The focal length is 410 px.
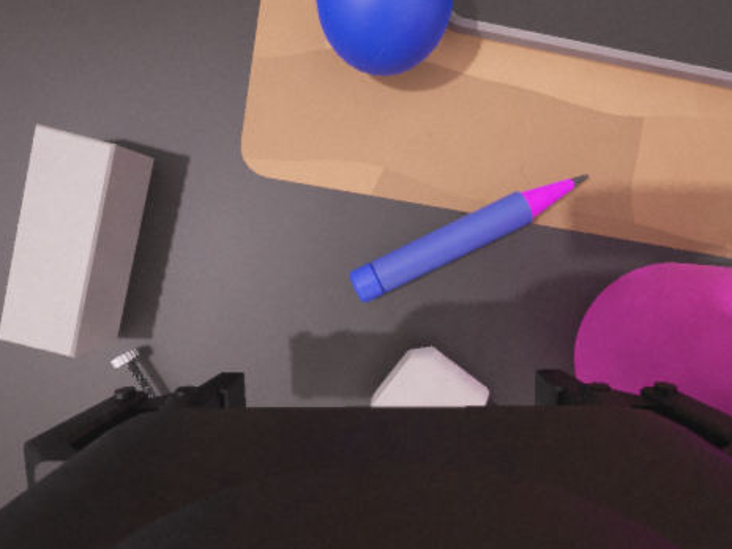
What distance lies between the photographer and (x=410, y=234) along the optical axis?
0.157m

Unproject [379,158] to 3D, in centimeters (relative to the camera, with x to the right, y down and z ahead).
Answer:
(0.5, -4.4, 15.4)

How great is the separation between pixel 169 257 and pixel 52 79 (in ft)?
0.254

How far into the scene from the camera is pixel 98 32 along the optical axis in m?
0.150

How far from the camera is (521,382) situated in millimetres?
163

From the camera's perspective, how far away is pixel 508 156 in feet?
0.505

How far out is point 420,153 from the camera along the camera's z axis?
0.505ft

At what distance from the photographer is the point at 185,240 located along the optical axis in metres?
0.158

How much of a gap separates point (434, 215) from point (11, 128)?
0.533 feet

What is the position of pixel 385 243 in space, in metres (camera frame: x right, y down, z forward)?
(0.008, -0.012, 0.158)

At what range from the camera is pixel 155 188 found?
0.511 feet

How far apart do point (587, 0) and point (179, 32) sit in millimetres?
146

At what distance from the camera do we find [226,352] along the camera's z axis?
6.38 inches

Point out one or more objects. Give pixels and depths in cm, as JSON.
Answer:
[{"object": "bolt", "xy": [134, 369], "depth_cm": 15.6}, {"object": "marker", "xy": [456, 239], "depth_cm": 14.4}, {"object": "plug", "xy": [429, 382], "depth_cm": 15.0}, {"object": "block", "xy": [74, 243], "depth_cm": 13.2}, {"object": "ball", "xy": [384, 16], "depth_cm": 11.3}]

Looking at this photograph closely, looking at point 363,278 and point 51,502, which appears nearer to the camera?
point 51,502

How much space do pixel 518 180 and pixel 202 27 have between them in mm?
130
